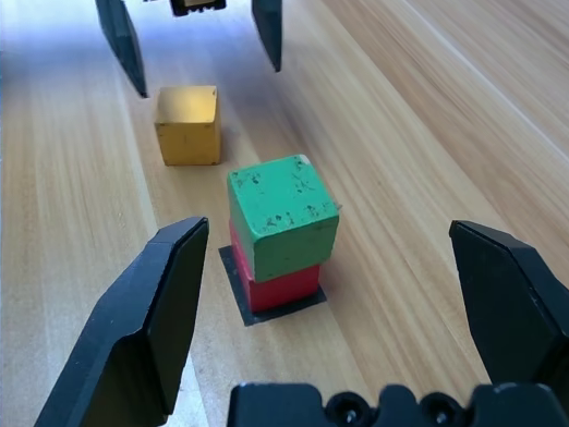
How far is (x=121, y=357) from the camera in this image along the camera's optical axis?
0.077 meters

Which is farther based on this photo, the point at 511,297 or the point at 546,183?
the point at 546,183

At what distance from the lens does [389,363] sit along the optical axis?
22.7 cm

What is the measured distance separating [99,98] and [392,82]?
245 millimetres

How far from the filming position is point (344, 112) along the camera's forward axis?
35.1cm

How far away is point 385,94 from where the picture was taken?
1.205 feet

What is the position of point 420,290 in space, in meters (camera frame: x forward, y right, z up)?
(0.255, 0.081, -0.046)

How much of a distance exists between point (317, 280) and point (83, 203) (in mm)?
162

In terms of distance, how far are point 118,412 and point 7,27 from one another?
42.8 cm

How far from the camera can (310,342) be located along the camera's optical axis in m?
0.234

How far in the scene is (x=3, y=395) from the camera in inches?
8.28

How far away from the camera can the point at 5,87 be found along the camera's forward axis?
34.0 centimetres

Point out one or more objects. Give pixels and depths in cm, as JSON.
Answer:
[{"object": "green block", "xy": [283, 214], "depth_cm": 19.1}, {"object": "yellow block", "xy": [188, 126], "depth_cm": 27.9}]

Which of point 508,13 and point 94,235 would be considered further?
point 508,13

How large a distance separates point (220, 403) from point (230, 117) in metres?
0.212

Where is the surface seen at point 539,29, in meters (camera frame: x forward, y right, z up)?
(0.434, 0.263, 0.190)

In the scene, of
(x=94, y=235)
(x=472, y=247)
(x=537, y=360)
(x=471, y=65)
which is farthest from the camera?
(x=471, y=65)

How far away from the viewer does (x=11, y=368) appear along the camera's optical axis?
21.9cm
